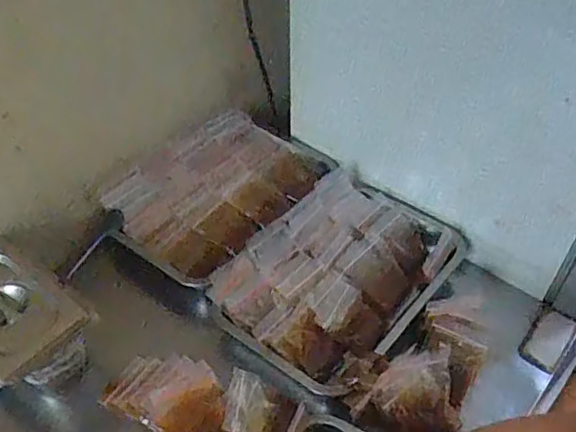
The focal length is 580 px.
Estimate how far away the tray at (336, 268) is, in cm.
75.3
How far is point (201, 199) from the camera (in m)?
0.792
